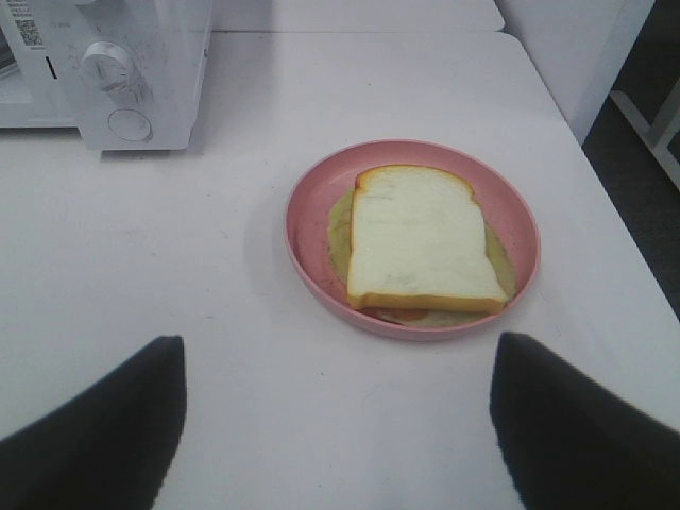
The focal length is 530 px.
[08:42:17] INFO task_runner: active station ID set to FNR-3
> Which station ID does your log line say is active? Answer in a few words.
Station FNR-3
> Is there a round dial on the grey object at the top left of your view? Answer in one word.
Yes
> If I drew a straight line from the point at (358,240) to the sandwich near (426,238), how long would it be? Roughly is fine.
They're about 52 mm apart.
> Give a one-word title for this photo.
Sandwich
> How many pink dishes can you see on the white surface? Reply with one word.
One
